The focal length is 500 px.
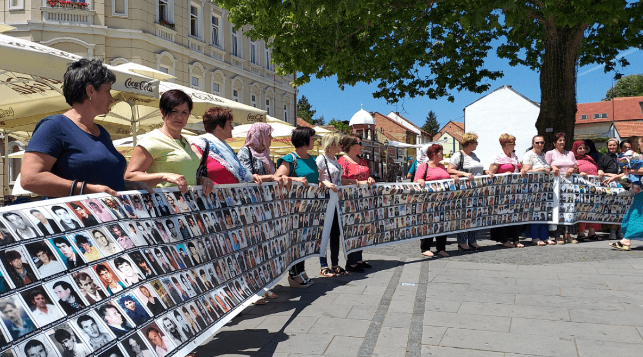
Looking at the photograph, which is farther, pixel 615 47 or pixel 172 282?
pixel 615 47

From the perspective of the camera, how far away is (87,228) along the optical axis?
7.36ft

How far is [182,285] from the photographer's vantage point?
2.82 metres

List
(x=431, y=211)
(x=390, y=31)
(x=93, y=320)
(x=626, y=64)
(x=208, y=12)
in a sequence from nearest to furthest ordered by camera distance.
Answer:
(x=93, y=320)
(x=431, y=211)
(x=390, y=31)
(x=626, y=64)
(x=208, y=12)

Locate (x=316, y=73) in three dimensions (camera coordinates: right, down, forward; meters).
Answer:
(-0.12, -2.76, 13.05)

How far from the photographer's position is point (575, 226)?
9.48 metres

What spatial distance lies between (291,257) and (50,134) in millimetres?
3194

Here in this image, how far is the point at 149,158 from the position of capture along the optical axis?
11.2 ft

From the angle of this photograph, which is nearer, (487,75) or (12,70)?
(12,70)

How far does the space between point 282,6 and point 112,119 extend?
166 inches

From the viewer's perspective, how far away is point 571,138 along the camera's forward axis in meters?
11.4

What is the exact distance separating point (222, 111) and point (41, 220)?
2820mm

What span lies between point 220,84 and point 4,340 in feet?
92.0

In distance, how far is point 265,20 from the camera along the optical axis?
10391 millimetres

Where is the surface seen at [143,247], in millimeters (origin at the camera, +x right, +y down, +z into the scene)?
(-924, 360, 2584)

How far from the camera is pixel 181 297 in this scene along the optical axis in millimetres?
2740

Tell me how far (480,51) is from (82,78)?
14000 mm

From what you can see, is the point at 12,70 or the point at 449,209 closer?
the point at 12,70

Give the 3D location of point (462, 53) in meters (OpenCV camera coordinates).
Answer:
(4.21, -3.73, 14.80)

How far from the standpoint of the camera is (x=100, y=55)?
21.4m

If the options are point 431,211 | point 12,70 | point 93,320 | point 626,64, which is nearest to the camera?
point 93,320

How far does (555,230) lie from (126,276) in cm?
849

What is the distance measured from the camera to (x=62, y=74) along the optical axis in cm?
559
